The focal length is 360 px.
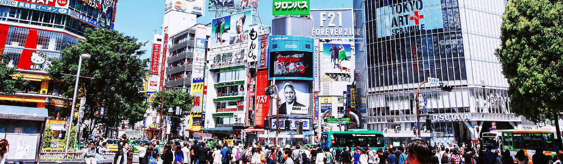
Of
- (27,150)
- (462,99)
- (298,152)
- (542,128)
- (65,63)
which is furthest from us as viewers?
(462,99)

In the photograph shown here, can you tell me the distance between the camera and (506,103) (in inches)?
1905

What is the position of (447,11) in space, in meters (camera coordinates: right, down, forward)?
(22.77, -9.63, 49.78)

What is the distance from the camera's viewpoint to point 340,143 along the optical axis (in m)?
31.8

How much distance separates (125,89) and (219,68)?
3550 cm

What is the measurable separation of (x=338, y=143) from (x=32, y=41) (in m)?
35.4

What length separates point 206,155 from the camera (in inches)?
618

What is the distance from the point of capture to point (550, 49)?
16.5 meters

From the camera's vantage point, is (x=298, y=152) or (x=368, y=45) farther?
(x=368, y=45)

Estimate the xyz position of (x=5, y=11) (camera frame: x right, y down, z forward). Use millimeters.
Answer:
(-30798, -7876, 40438)

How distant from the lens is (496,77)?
49156mm

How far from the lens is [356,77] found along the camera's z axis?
228 feet

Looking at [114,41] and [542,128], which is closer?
[542,128]

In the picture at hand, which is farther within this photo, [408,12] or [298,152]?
[408,12]

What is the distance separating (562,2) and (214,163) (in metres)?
17.7

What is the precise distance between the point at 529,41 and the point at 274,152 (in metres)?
13.4

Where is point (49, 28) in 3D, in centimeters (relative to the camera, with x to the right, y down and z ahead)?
(-2639, -612, 4131)

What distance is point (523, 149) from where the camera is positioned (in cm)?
2145

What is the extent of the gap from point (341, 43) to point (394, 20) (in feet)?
81.9

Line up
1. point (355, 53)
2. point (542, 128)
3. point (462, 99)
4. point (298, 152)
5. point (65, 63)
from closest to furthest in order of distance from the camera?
1. point (298, 152)
2. point (542, 128)
3. point (65, 63)
4. point (462, 99)
5. point (355, 53)

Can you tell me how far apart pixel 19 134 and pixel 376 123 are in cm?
4747

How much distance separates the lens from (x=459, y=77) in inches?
1903

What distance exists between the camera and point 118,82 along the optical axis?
101ft
